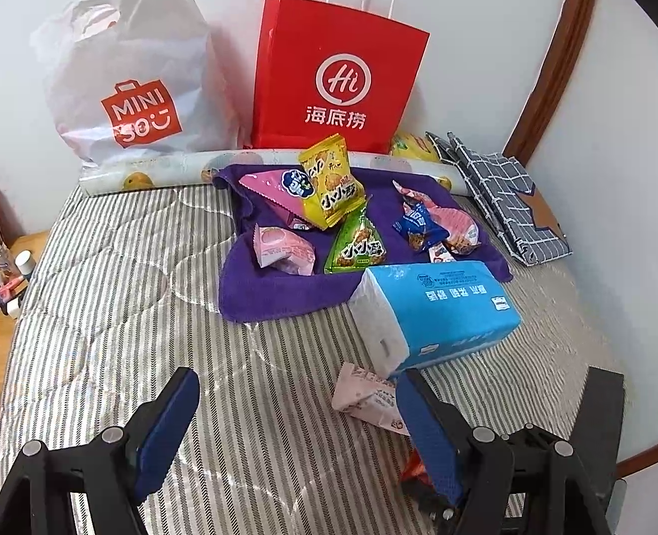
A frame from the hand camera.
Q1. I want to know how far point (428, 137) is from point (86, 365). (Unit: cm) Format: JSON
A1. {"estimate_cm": 70}

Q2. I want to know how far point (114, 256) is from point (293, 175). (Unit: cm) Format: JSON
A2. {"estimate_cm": 22}

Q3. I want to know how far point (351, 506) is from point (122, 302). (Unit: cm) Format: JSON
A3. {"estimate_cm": 26}

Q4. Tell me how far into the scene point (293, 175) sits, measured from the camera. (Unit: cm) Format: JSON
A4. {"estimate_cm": 33}

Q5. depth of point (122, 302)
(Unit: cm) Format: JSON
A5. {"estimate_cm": 24}

